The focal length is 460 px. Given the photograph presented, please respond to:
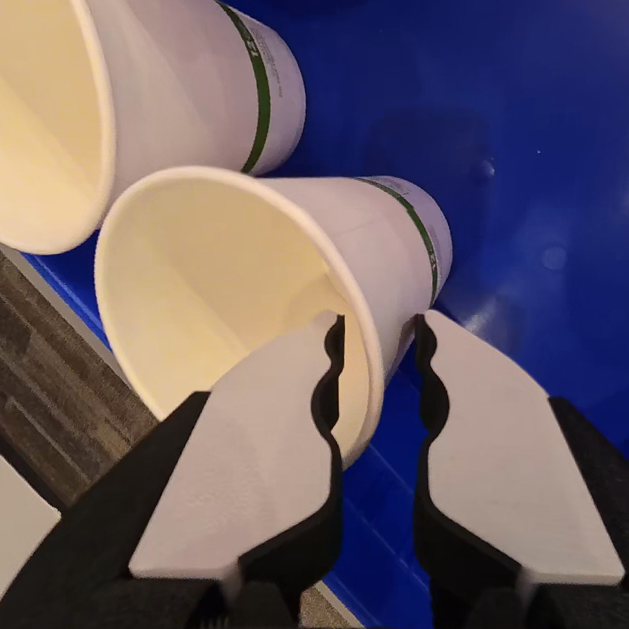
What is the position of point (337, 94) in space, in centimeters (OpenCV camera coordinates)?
(1.2, -9.1, 20.2)

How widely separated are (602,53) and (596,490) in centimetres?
14.9

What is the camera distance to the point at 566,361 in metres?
0.184

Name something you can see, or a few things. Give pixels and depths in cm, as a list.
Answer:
- cup (250,300): 15.0 cm

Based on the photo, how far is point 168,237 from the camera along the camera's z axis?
0.443ft

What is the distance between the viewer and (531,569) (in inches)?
2.25

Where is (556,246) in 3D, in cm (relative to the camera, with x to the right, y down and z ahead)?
(9.6, -2.7, 17.3)

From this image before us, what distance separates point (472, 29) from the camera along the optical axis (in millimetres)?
167

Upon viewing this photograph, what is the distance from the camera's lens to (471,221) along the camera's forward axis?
18.8 cm

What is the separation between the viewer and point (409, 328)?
132 millimetres

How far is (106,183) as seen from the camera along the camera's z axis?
0.421 feet

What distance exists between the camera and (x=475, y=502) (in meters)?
0.068
